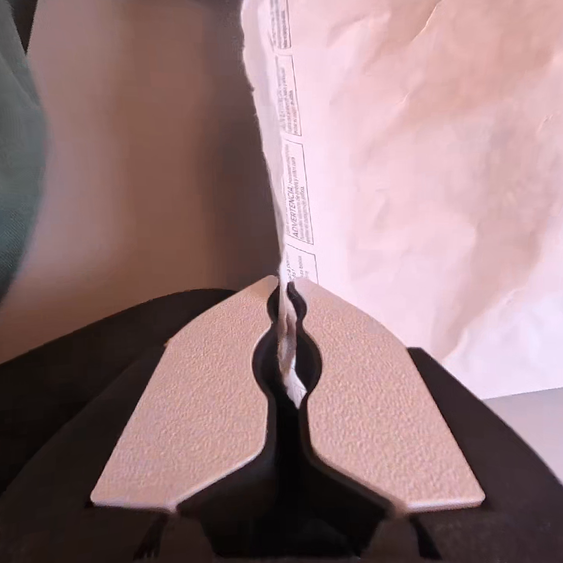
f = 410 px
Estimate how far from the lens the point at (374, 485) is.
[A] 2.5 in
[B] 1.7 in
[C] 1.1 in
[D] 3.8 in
[A]
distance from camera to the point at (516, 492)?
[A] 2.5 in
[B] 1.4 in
[A]
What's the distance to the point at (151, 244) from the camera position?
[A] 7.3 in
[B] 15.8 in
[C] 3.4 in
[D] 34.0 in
[A]
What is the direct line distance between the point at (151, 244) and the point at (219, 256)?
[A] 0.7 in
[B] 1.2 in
[B]
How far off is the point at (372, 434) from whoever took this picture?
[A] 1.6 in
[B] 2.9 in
[B]
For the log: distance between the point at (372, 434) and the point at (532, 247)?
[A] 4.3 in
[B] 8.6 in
[A]
